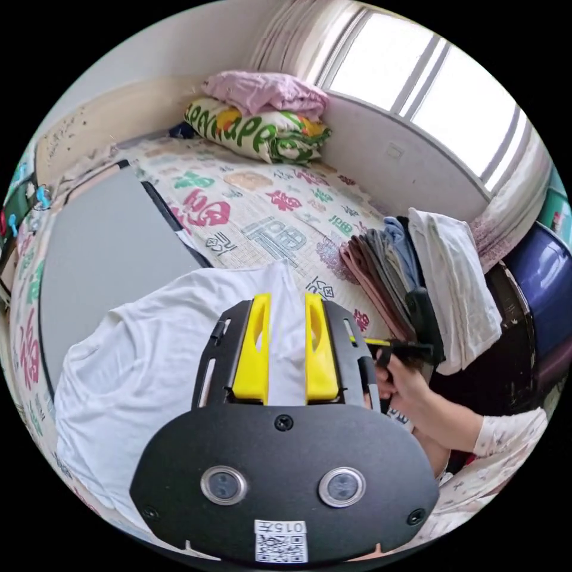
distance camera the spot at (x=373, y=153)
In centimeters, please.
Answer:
103.4 centimeters.
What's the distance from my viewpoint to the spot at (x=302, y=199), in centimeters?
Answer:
83.1 centimeters.
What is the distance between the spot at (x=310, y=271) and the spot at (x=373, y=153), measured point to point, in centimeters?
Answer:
139.6 centimeters.
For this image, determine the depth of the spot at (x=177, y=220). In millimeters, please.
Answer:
487 millimeters.
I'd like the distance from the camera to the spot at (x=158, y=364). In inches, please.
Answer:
10.5 inches.
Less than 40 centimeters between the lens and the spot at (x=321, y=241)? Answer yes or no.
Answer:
No.
